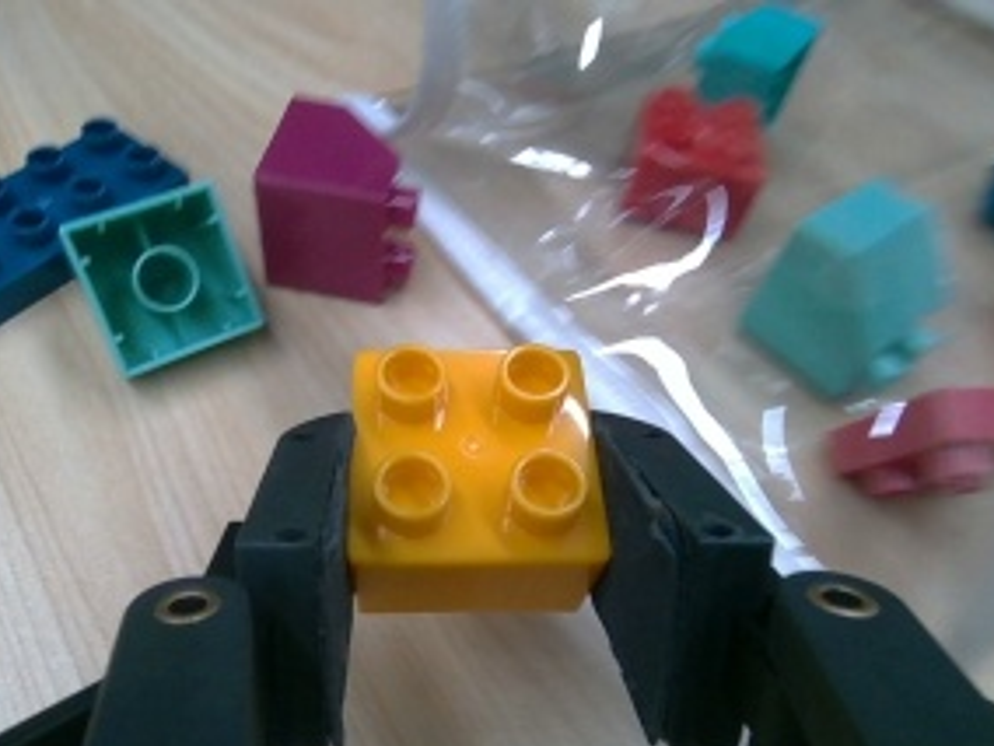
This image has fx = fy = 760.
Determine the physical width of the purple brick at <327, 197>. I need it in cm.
I'd put it at 3.5 centimetres.

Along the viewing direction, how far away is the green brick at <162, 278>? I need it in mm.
Its depth is about 159 millimetres.

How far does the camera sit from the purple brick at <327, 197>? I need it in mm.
Around 161 millimetres.

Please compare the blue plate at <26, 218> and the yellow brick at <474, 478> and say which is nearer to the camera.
It looks like the yellow brick is nearer.

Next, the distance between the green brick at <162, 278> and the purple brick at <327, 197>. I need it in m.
It's about 0.038 metres.

